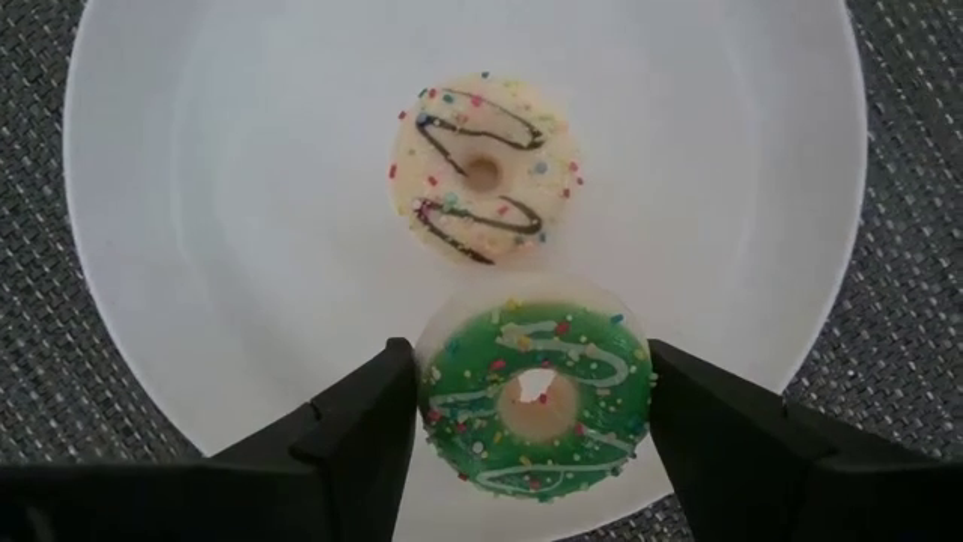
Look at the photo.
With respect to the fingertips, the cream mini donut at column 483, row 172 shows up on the left side of the frame.
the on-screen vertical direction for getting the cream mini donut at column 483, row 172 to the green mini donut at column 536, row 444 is down
